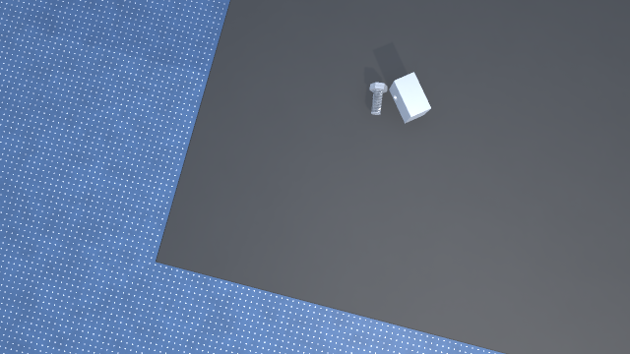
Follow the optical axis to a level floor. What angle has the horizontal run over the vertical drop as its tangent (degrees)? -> 5
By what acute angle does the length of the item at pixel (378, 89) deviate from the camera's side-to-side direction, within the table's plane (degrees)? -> 83
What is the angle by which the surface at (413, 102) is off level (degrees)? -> 0
